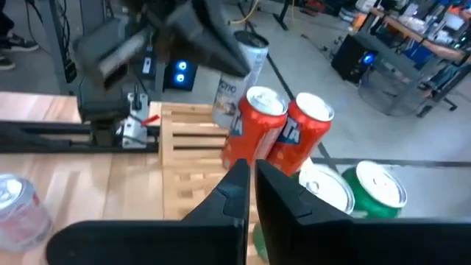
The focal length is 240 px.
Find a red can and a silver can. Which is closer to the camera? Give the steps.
Red can: pixel (259, 121), depth ≈ 27.6 cm
Silver can: pixel (25, 217), depth ≈ 31.3 cm
Comparison: 27.6 < 31.3
Closer to the camera: red can
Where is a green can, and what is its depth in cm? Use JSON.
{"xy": [321, 180], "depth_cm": 22.0}
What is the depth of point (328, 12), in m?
5.136
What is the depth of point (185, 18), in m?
0.180
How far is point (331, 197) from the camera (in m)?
0.209
